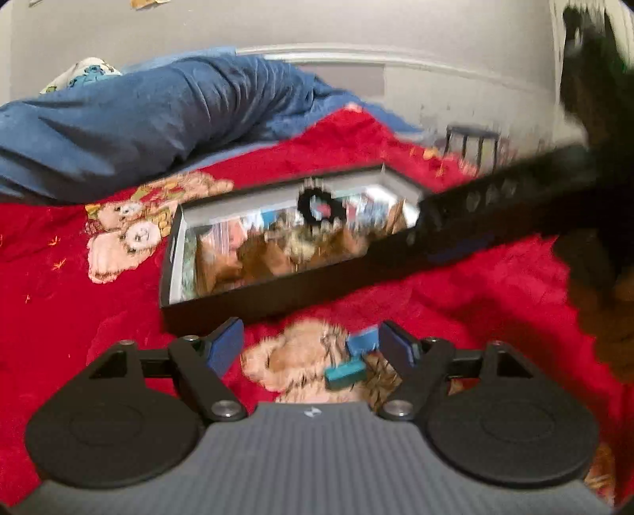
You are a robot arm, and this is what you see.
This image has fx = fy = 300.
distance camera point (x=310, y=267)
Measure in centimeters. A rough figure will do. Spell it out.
Twenty-four centimetres.
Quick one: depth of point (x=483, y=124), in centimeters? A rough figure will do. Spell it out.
One hundred sixty-three centimetres.
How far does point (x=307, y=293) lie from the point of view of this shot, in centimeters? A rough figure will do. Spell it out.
Twenty-five centimetres.
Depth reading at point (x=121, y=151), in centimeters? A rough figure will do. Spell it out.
Fifty-three centimetres.
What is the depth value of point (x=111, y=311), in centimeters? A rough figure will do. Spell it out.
Twenty-five centimetres.
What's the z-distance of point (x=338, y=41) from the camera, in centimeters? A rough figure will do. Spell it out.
One hundred twelve centimetres.
